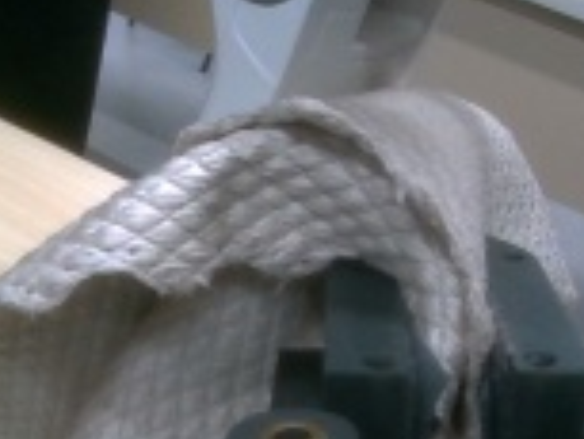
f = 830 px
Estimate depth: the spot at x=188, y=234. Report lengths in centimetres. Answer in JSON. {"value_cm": 9.7}
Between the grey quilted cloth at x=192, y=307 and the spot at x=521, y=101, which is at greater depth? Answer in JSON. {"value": "spot at x=521, y=101"}
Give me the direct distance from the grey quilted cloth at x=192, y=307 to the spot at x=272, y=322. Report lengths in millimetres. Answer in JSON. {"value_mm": 11}
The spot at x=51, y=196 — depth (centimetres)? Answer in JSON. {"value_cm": 60.1}
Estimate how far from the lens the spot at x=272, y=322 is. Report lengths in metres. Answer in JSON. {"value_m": 0.098}
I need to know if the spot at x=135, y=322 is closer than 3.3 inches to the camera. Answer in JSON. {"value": false}
